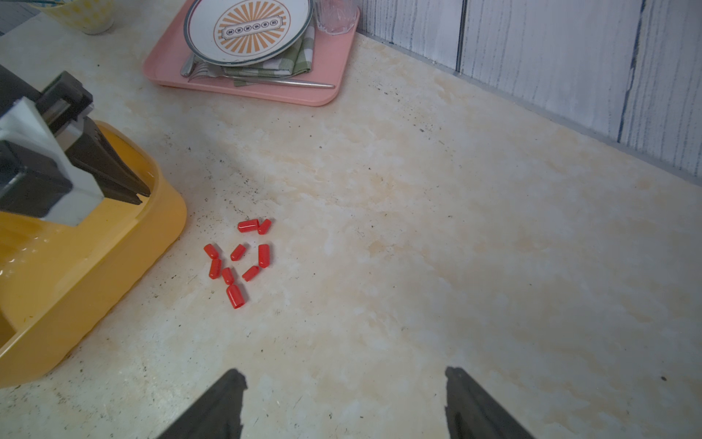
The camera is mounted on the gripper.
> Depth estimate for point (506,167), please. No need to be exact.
31 centimetres.
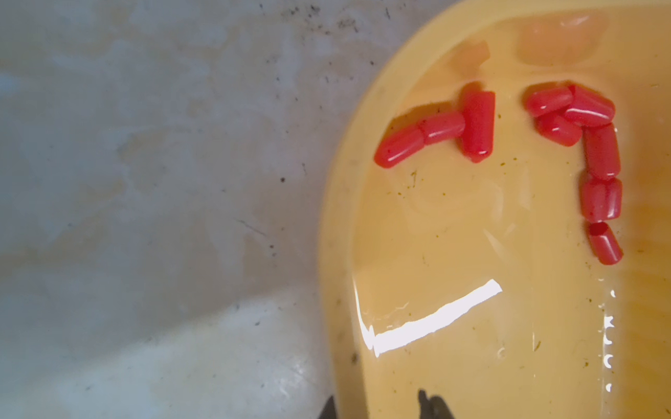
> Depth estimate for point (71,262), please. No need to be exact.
11 centimetres.
